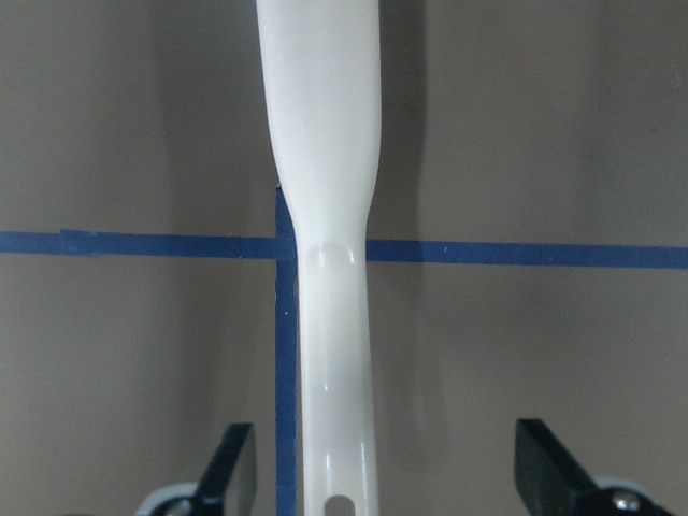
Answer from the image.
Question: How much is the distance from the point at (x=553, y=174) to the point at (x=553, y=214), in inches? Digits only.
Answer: 0.7

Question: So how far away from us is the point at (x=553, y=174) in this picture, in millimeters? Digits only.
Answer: 214

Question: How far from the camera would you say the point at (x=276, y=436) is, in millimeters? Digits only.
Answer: 240

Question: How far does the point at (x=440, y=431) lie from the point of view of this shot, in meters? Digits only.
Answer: 0.238

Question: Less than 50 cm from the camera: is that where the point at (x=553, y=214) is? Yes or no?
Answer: yes

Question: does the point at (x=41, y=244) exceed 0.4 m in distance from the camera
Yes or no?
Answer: no

